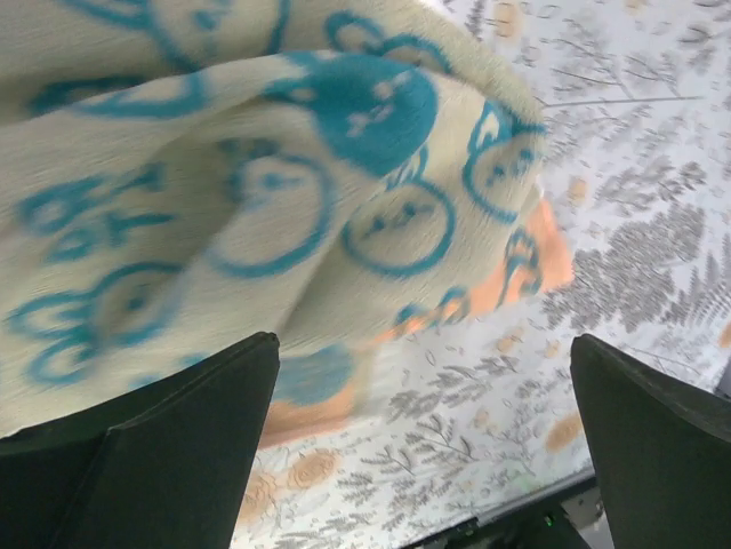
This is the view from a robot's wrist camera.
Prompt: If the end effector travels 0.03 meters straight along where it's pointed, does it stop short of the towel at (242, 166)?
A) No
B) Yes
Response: B

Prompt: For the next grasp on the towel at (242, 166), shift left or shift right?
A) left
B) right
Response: A

